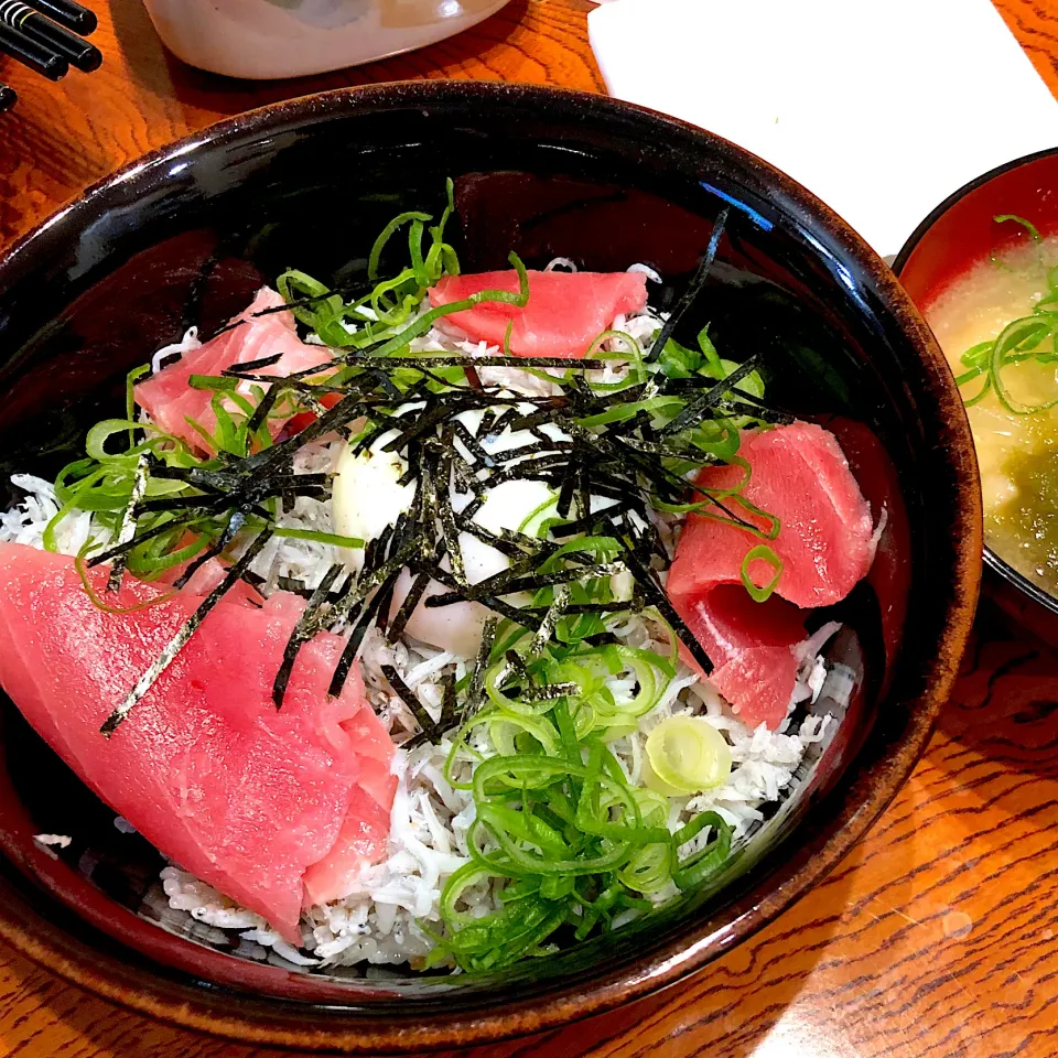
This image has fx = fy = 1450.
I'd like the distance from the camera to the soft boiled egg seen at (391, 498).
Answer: 10.6 in
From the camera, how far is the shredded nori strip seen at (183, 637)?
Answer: 9.9 in
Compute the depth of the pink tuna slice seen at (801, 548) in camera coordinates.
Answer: 10.2 in
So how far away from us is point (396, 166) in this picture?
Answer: 11.2 in
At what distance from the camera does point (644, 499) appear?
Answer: 10.7 in
